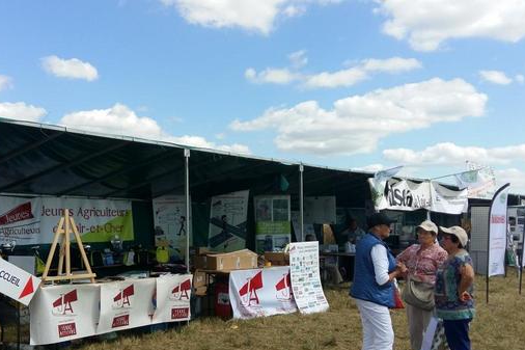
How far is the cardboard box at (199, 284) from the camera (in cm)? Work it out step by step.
Endpoints: (199, 270), (200, 295)
Actual size ≈ 39.4 cm
Size in pixels = √((200 − 199)² + (295 − 270)²) = 25 px
Focal length ≈ 560 px
Distance from the camera = focal length × actual size / size in pixels = 560 × 39.4 / 25 = 882.6 cm
